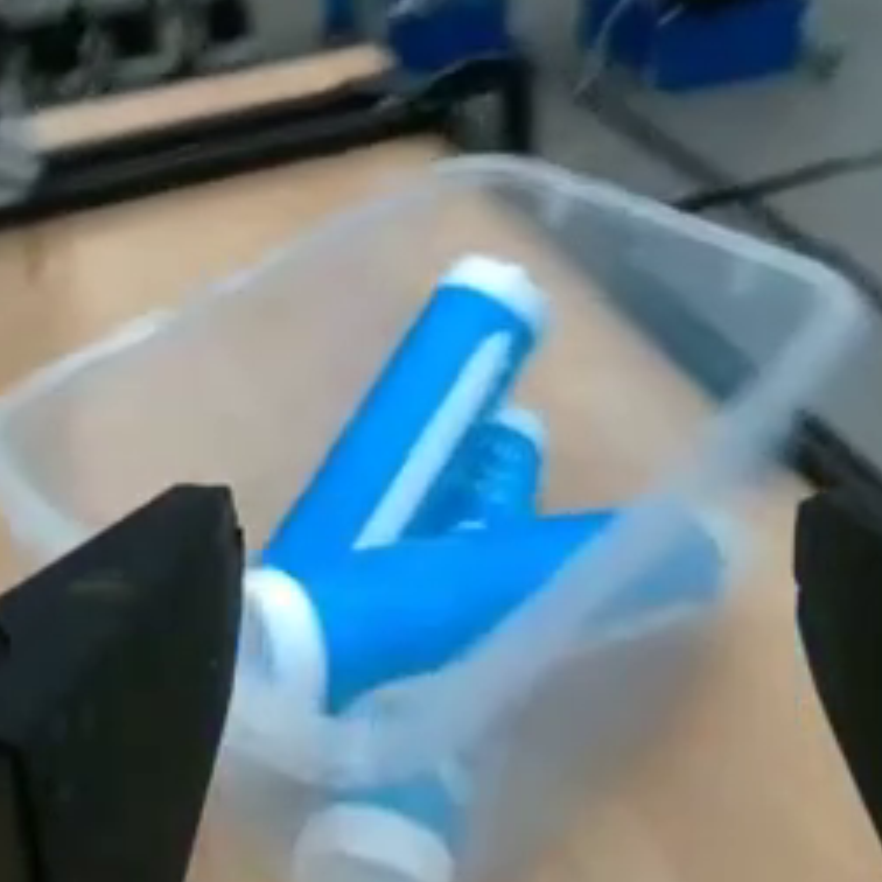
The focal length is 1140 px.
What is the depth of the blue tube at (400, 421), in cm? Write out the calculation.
True span ~ 4.0 cm
Opposite edges: (366, 398), (457, 458)
Apparent span = sqrt((457 - 366)**2 + (458 - 398)**2) = 109 px
Depth = focal length * true span / apparent span = 1140 * 4.0 / 109 = 41.8 cm
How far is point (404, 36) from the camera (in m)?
3.028
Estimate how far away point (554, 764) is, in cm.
40.7
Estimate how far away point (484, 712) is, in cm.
25.4
